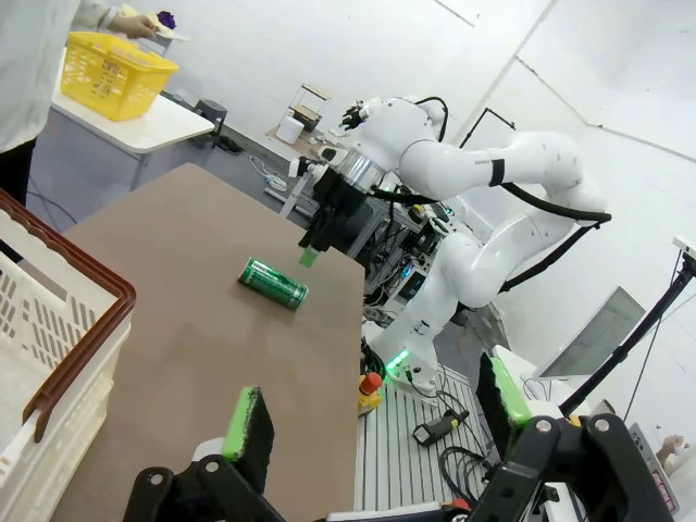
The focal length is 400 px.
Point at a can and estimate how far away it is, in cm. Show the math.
Location: (273, 283)
Opposite edges: (244, 269), (303, 301)
Apparent span = √((303 - 244)² + (301 - 269)²) = 67 px
Physical span ≈ 12.8 cm
Distance = focal length × physical span / apparent span = 400 × 12.8 / 67 = 76.4 cm
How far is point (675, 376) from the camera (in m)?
1.463
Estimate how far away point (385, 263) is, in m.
2.783
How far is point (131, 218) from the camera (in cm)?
68.5
